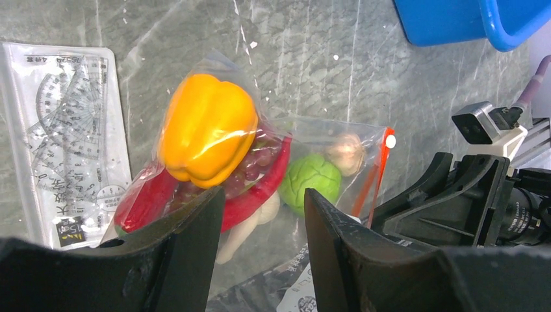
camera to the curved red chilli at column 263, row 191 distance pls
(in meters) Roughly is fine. 0.25 m.
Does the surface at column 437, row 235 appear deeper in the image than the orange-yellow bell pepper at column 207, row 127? Yes.
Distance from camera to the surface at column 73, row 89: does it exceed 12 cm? Yes.
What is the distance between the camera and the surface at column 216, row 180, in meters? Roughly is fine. 0.23 m.
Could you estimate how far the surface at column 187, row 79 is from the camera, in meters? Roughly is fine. 0.22 m.
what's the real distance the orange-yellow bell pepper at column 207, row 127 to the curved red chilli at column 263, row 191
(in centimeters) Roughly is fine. 8 cm.
